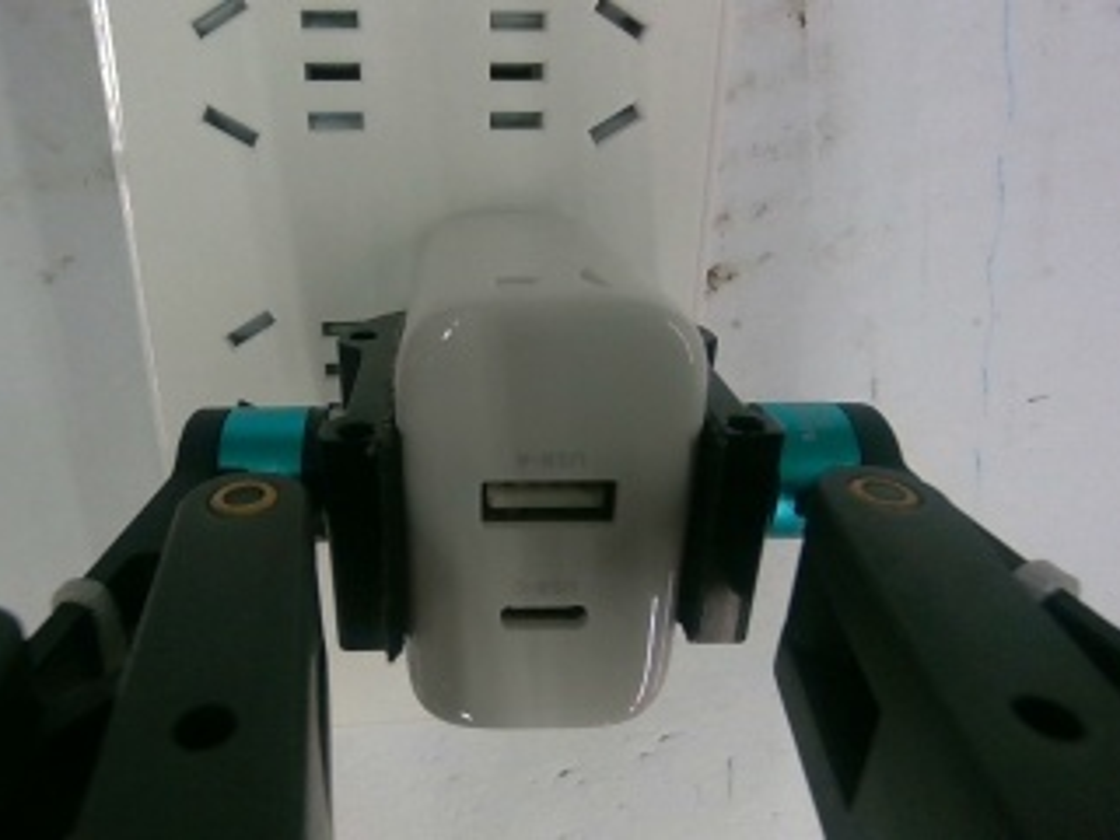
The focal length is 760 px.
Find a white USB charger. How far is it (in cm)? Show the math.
Position in the image: (540, 351)
Edge pixels: (404, 469), (691, 469)
Size in the image = 691 - 404 = 287 px
True size ≈ 3.1 cm
Depth = focal length × true size / size in the image = 760 × 3.1 / 287 = 8.2 cm
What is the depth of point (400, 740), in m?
0.18
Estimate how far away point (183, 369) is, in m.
0.11
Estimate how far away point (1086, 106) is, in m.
0.14
